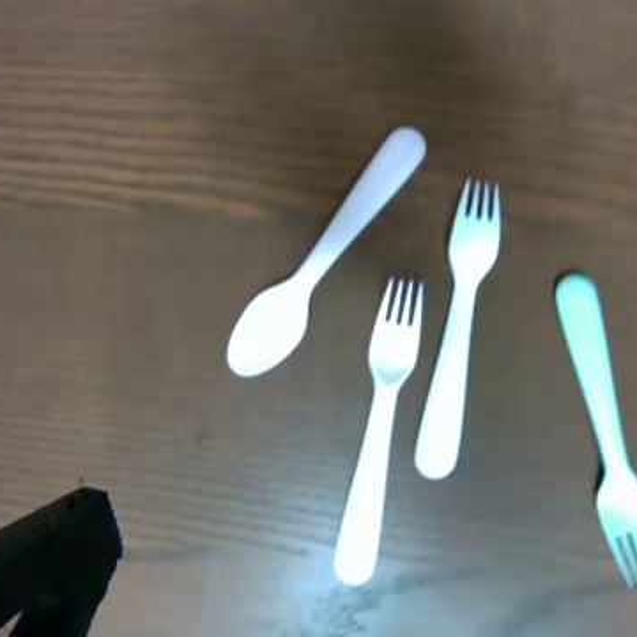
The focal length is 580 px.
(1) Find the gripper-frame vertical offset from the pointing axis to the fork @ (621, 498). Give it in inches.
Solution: 5.7 down
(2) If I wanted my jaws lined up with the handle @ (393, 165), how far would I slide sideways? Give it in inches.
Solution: 0.4 to the right
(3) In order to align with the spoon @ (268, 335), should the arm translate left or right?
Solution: left
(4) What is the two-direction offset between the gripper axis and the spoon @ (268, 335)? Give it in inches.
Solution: 2.2 to the left, 2.8 down
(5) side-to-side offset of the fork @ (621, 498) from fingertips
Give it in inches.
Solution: 5.1 to the right
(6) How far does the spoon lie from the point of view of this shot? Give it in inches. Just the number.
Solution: 12.1
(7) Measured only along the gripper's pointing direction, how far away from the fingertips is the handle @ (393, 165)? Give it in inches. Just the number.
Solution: 9.7
